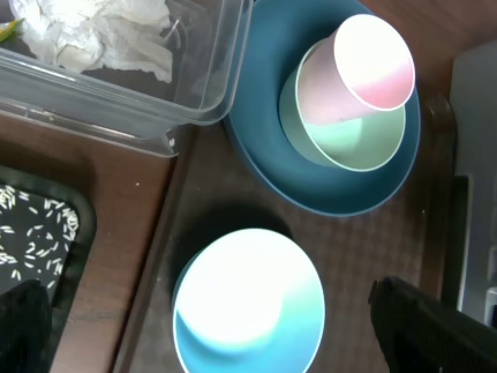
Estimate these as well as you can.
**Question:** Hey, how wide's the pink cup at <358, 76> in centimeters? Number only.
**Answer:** 9.2

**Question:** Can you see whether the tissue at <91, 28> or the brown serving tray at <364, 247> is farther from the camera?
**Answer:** brown serving tray

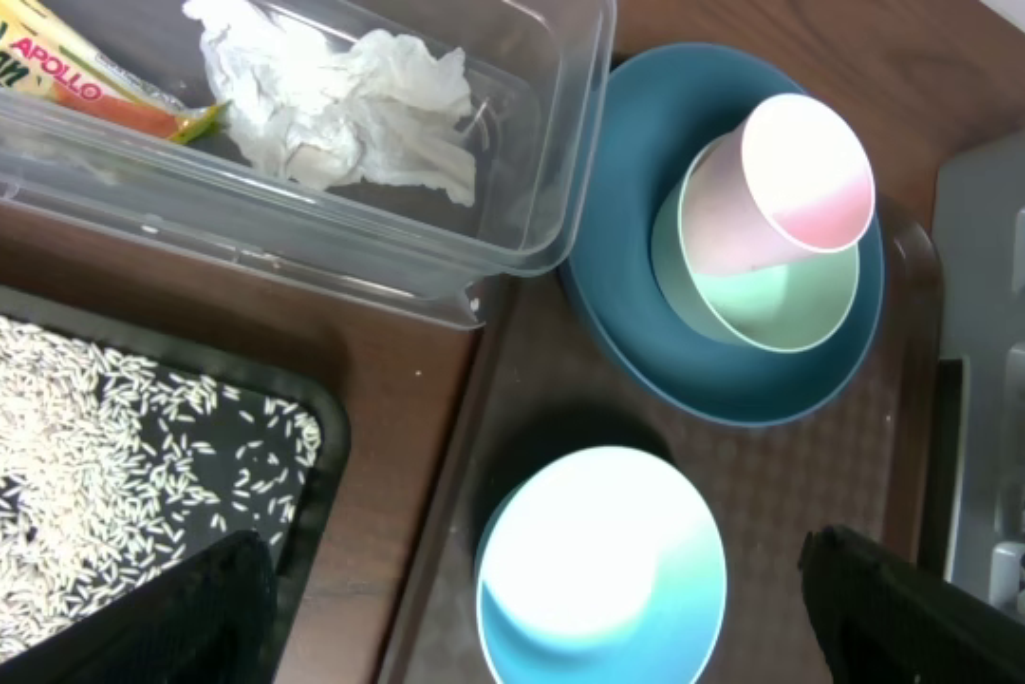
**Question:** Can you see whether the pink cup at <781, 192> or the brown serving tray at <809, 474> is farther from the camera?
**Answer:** brown serving tray

